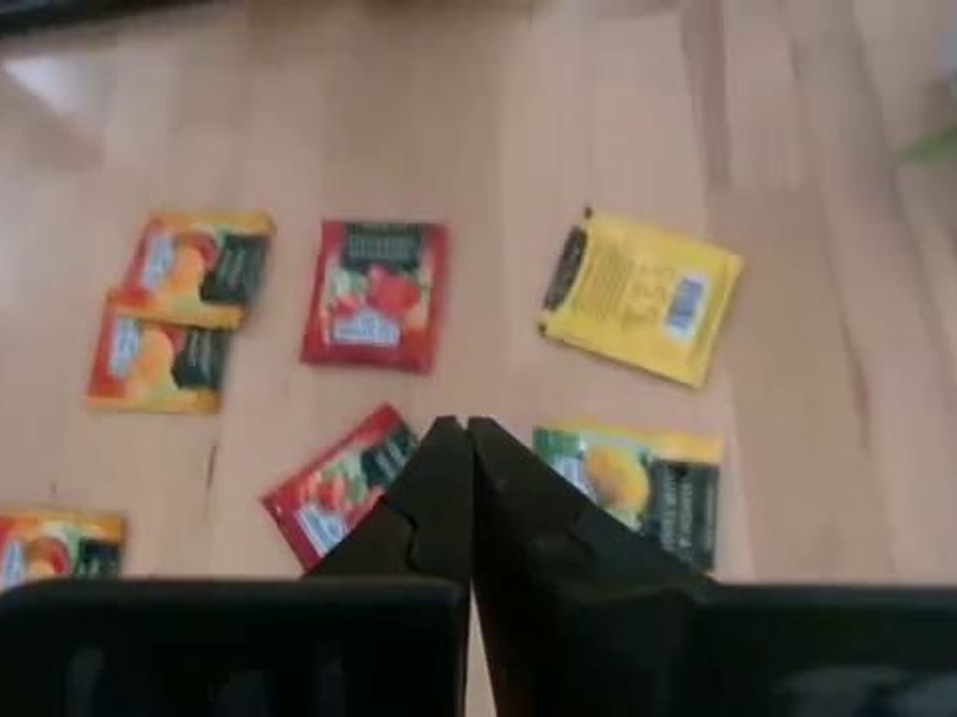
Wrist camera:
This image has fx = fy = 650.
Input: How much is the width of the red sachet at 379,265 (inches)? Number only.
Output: 2.5
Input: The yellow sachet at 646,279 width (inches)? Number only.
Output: 2.9
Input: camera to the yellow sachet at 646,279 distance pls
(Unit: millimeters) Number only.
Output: 289
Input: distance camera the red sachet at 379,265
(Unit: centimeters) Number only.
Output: 32.0
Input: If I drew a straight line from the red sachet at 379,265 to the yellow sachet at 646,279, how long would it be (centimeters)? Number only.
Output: 12.5
